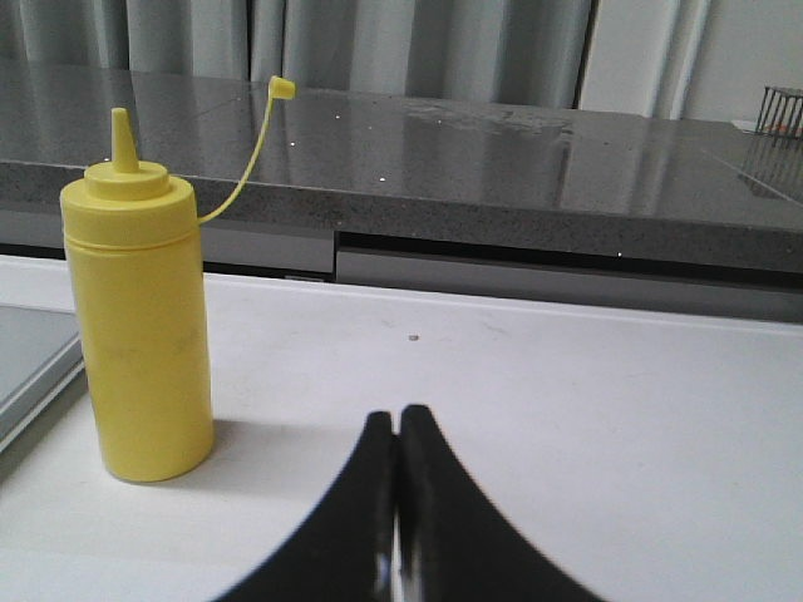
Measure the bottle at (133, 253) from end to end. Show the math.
Actual size ≈ 20.0 cm
Edge pixels: (117, 108), (159, 479)
Size in pixels = √((159 - 117)² + (479 - 108)²) = 373 px
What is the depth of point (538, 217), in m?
0.552
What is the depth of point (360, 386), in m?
0.452
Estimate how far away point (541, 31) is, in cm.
109.6
